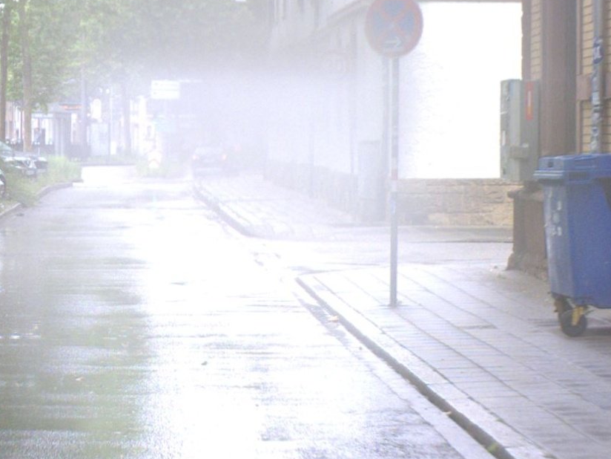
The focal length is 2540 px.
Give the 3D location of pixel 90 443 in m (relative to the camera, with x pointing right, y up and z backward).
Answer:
(-1.09, -1.07, -12.84)

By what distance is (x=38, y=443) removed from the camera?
12.9 metres

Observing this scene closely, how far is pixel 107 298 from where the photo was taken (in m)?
22.6

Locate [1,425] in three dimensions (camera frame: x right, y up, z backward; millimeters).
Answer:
(-1622, -1044, -13536)

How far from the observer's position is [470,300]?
22649 mm

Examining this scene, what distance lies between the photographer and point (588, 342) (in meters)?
18.8

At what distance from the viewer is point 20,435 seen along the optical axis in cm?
1302

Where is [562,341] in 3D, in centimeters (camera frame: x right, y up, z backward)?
(186, -80, -1864)

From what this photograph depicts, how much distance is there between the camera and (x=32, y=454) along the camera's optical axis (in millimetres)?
12244

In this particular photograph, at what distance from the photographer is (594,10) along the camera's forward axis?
2551 centimetres

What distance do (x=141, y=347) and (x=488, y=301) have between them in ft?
10.4

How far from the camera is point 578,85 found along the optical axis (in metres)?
25.6

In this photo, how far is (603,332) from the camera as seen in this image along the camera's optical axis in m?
18.8
